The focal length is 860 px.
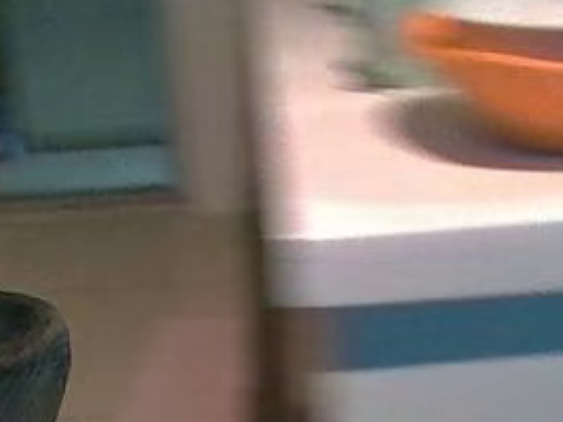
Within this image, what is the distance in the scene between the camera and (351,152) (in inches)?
18.46

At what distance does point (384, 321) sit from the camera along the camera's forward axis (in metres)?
0.38

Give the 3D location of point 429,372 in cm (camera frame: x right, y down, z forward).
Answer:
(6.9, 7.6, 39.5)

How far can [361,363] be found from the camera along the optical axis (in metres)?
0.39

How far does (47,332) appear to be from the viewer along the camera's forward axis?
9.3 centimetres

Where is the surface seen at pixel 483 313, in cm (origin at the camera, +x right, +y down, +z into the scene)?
(9.1, 4.7, 38.4)

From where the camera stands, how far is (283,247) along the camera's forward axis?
361 mm

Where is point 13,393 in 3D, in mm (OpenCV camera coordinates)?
(-26, 18, 81)

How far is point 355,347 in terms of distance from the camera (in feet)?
1.27

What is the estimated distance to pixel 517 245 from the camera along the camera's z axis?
14.14 inches

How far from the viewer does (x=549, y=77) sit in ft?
1.23

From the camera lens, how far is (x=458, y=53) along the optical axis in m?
0.39
